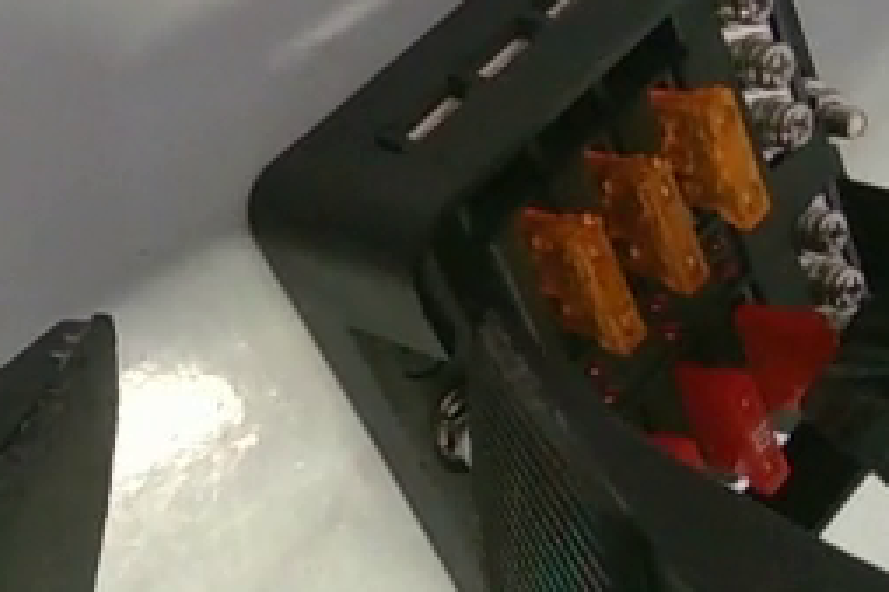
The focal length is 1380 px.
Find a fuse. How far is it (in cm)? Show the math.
Location: (582, 278)
Edge pixels: (556, 214), (612, 350)
Span in the image = √((612 - 556)² + (350 - 214)²) = 147 px
Real span ≈ 1.7 cm
Distance = focal length × real span / span in the image = 1380 × 1.7 / 147 = 16.0 cm
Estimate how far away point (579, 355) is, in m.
0.162
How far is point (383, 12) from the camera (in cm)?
17.2
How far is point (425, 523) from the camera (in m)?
0.183
